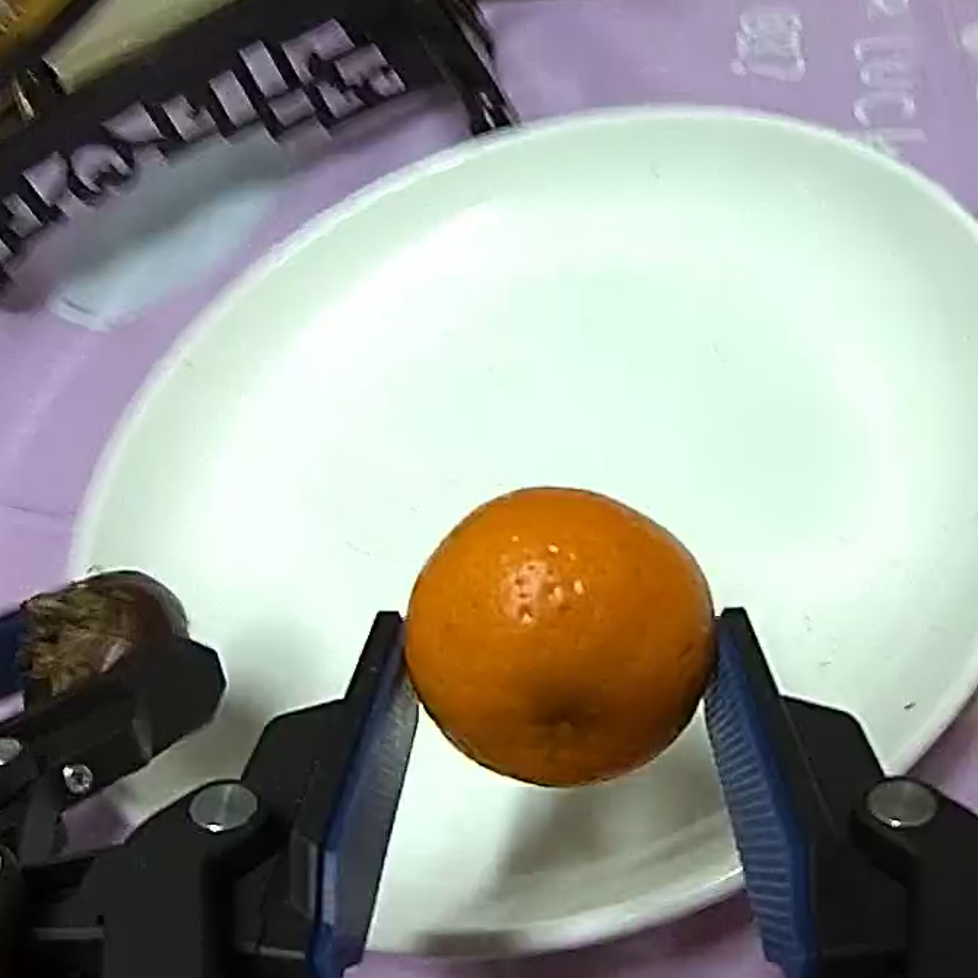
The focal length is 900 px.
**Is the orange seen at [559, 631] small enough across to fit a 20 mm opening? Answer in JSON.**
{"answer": false}

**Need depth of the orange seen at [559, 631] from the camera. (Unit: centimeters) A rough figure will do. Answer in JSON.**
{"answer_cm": 11}

